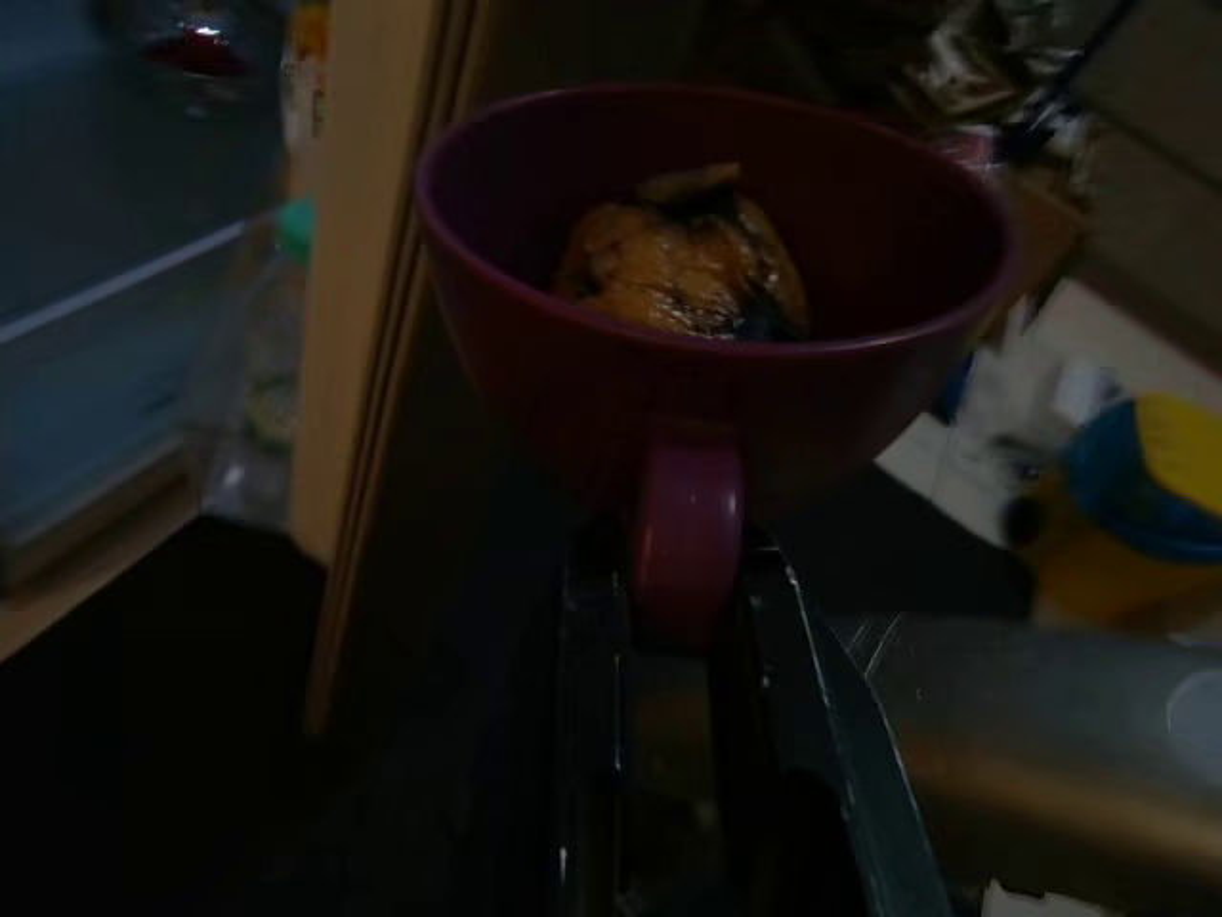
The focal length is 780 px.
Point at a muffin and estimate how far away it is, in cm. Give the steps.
Pixel: (678, 255)
Opposite edges: (566, 251), (787, 251)
Size in the image = 787 − 566 = 221 px
Physical size ≈ 4.3 cm
Depth = focal length × physical size ÷ size in the image = 780 × 4.3 ÷ 221 = 15.2 cm
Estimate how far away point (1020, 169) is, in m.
1.09
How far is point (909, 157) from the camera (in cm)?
14.6
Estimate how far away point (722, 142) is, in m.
0.16
